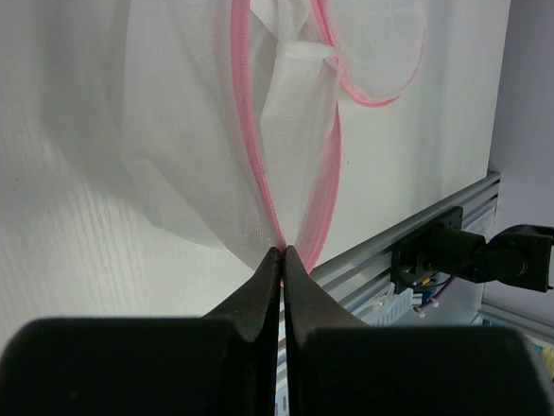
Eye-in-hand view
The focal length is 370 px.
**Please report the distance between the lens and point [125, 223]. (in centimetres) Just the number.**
21.1

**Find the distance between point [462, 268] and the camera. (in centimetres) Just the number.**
45.9

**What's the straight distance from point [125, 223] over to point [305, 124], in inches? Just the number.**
6.0

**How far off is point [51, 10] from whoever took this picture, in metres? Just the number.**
0.167

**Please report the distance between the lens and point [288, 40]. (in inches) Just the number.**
10.0

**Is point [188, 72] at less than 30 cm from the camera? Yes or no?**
yes

